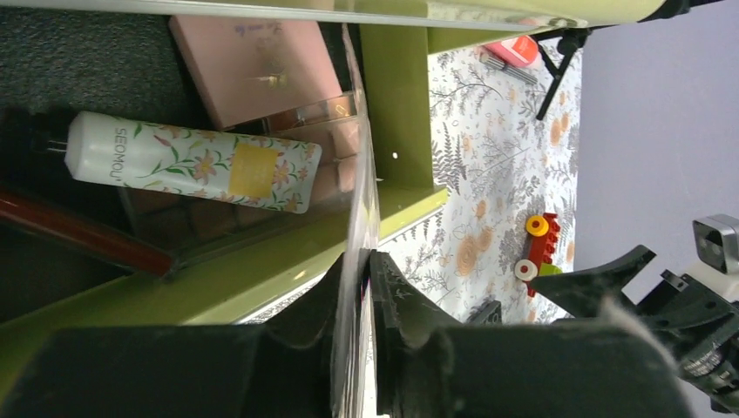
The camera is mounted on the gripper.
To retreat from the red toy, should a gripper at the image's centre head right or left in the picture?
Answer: left
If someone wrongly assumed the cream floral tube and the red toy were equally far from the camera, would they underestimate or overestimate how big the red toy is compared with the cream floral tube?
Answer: underestimate
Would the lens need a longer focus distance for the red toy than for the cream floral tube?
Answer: yes
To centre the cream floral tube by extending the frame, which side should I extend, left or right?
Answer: left
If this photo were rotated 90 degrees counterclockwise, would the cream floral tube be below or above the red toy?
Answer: below
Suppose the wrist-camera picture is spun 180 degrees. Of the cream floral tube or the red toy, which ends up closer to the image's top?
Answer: the red toy
